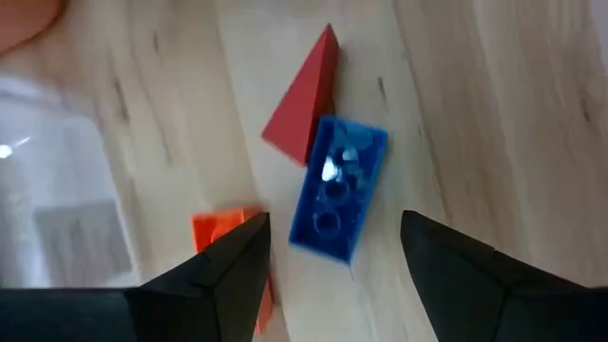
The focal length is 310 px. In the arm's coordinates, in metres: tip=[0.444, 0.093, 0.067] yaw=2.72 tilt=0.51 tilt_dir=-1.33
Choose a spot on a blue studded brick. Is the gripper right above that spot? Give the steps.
Blue studded brick: pixel (338, 190)
Spot straight below the gripper: (353, 218)
Offset right in the picture ≈ -0.007 m
Offset up in the picture ≈ 0.013 m
Picture right, in the arm's axes = (cos(yaw), sin(yaw)) = (cos(2.72), sin(2.72)) = (-0.912, 0.409)
Picture up, in the arm's axes = (-sin(yaw), cos(yaw)) = (-0.409, -0.912)
Move = offset right × picture right + offset up × picture up = -0.007 × (-0.912, 0.409) + 0.013 × (-0.409, -0.912) = (0.001, -0.015) m
New position = tip + move = (0.444, 0.093) + (0.001, -0.015) = (0.445, 0.078) m
Distance to move = √(0.001² + (-0.015)²) = 0.015 m
Lined up (within 0.02 m)? 0.015 < 0.02, so yes
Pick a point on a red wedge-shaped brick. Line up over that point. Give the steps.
Red wedge-shaped brick: pixel (306, 103)
Spot straight below the gripper: (353, 218)
Offset right in the picture ≈ -0.019 m
Offset up in the picture ≈ 0.053 m
Picture right, in the arm's axes = (cos(yaw), sin(yaw)) = (cos(2.72), sin(2.72)) = (-0.912, 0.409)
Picture up, in the arm's axes = (-sin(yaw), cos(yaw)) = (-0.409, -0.912)
Move = offset right × picture right + offset up × picture up = -0.019 × (-0.912, 0.409) + 0.053 × (-0.409, -0.912) = (-0.004, -0.056) m
New position = tip + move = (0.444, 0.093) + (-0.004, -0.056) = (0.440, 0.037) m
Distance to move = √((-0.004)² + (-0.056)²) = 0.056 m
Lined up before moving (within 0.02 m)? 0.056 ≥ 0.02, so no
